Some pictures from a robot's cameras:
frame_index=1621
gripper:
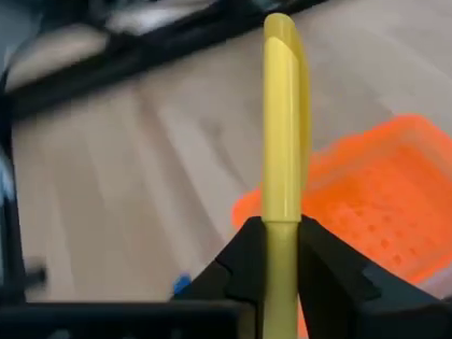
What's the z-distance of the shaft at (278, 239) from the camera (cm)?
9.5 centimeters
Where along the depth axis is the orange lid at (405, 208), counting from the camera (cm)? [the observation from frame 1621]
29.7 centimeters
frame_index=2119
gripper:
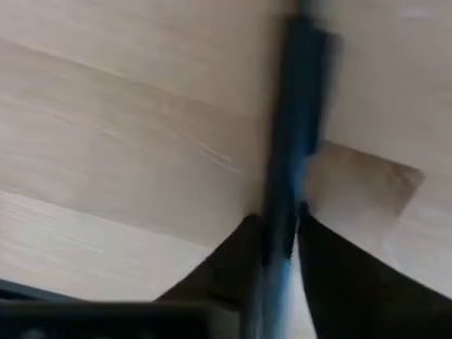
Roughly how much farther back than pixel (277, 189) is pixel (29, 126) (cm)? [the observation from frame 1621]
35.4 centimeters
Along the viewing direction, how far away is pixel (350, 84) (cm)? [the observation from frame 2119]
7.4 centimeters
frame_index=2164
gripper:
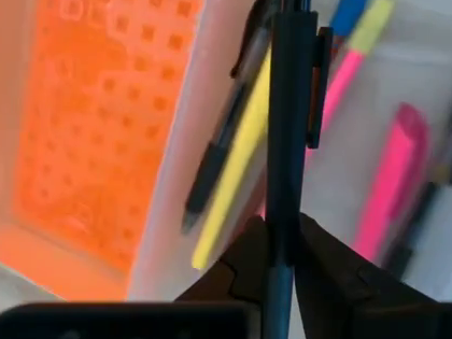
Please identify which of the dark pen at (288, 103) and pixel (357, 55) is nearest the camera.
the dark pen at (288, 103)
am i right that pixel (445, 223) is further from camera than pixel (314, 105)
yes
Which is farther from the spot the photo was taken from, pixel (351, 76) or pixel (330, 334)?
pixel (351, 76)
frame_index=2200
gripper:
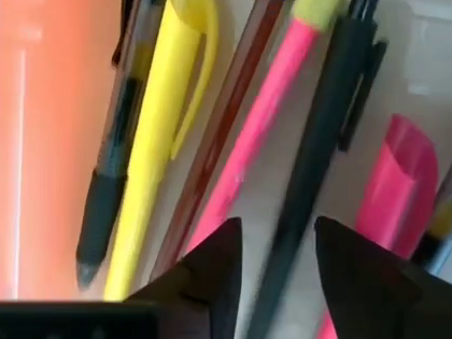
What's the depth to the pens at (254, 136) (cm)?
9.8 centimeters
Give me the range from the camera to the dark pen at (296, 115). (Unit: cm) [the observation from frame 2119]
8.0 centimeters
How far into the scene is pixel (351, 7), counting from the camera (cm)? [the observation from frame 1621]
48.6 centimeters
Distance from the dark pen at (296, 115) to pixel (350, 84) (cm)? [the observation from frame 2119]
1.4 centimeters
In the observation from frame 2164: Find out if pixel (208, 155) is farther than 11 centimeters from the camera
yes
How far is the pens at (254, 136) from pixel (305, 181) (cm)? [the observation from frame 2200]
1.9 centimeters
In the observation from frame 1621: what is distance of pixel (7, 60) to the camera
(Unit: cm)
52.4 centimeters
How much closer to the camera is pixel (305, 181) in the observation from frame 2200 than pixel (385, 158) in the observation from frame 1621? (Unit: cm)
23.1 centimeters
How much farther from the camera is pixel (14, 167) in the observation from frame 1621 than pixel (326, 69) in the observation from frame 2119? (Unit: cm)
34.3 centimeters
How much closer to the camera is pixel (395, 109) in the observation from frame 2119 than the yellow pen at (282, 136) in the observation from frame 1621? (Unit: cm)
2.6 centimeters
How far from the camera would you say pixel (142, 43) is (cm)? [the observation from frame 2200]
9.9 centimeters
